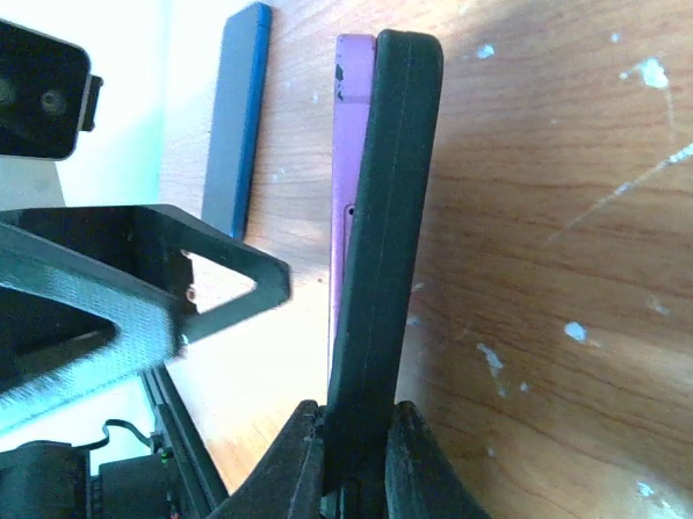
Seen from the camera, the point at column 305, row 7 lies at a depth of 22.5 centimetres.
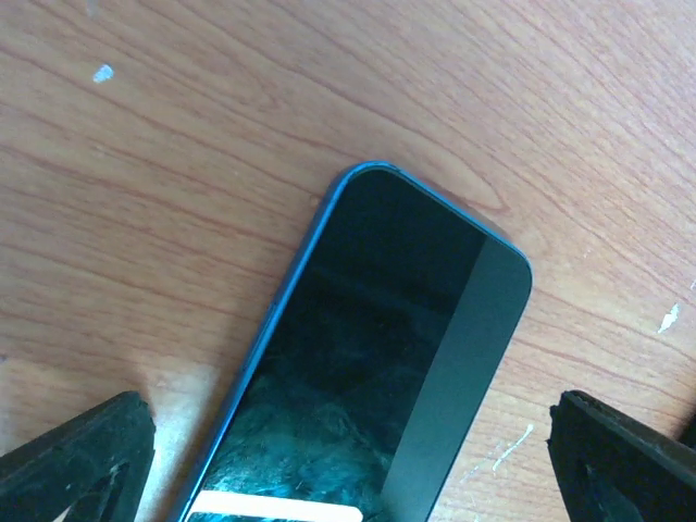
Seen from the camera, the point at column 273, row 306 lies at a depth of 10.4 centimetres.
